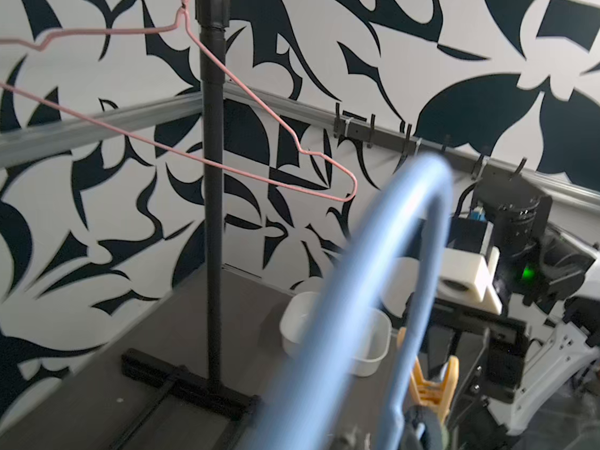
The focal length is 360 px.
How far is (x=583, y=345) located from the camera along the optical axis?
1.547 feet

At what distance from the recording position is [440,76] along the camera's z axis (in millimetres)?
659

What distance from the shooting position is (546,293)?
0.31 m

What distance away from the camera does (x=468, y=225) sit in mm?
218

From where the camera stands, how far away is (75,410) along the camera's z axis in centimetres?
68.0

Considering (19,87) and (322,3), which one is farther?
(322,3)

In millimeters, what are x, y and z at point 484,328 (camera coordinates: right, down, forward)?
(141, 74, 248)

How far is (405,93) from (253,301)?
59.3cm

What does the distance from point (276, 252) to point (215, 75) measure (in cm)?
62.9

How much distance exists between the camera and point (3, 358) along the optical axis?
0.66 meters

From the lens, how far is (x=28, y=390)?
2.330 ft

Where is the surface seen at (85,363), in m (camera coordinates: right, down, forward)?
(-0.413, 0.262, 0.794)

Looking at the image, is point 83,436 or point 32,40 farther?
point 83,436

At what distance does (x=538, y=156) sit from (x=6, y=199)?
0.88 meters

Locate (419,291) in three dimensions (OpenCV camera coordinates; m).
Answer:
(0.028, 0.015, 0.079)

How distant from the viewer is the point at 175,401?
70.0 cm

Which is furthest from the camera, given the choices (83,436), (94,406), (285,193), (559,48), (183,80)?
(285,193)

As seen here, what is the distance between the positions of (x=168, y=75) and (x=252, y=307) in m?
0.51

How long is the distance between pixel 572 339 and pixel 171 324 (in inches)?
31.56

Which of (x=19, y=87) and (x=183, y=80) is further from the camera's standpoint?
(x=183, y=80)

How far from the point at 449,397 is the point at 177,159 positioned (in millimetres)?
775

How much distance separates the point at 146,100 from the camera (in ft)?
2.49

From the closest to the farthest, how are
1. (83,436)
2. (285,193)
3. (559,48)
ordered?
(559,48), (83,436), (285,193)
